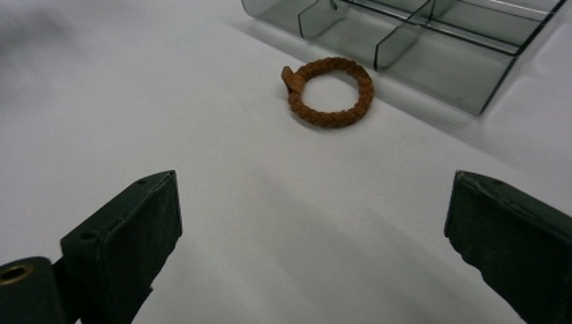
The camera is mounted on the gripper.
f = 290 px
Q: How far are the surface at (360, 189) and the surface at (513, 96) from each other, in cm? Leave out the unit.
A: 10.3
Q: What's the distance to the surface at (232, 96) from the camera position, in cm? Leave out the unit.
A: 18.9
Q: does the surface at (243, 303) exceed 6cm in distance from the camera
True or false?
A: True.
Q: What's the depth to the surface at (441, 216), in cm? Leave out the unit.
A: 12.7
